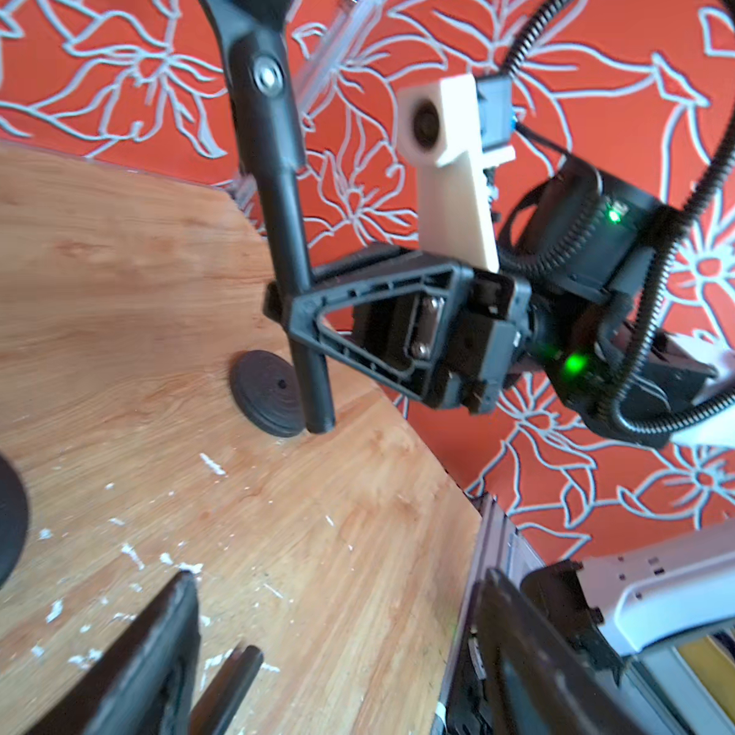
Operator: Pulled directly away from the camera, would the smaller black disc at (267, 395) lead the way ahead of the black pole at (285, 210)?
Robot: yes
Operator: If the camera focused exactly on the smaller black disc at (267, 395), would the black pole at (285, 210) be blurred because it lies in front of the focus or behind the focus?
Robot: in front of the focus
